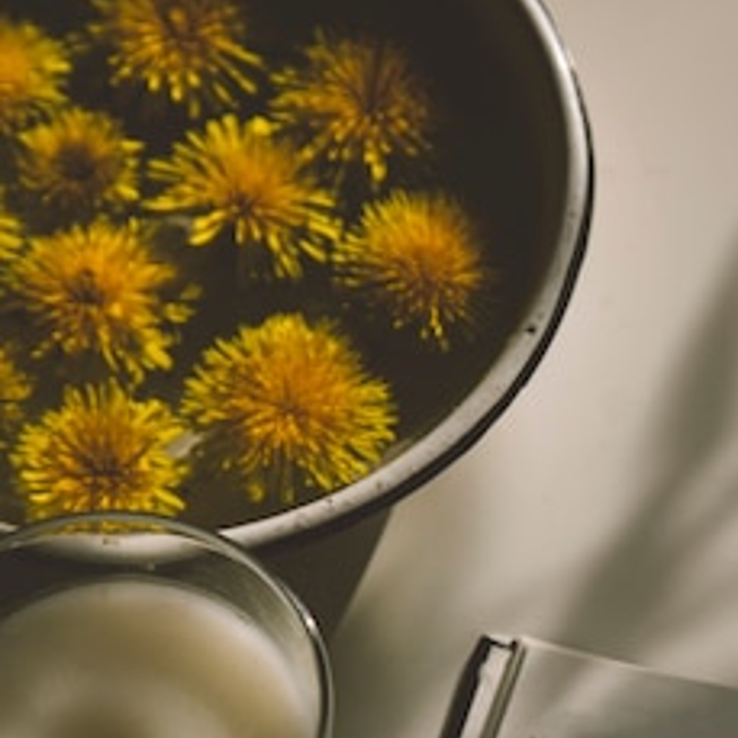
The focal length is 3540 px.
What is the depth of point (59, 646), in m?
0.608
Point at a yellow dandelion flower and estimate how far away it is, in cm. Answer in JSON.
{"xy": [288, 407], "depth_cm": 64.5}
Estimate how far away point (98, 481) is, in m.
0.645
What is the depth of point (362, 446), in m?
0.647
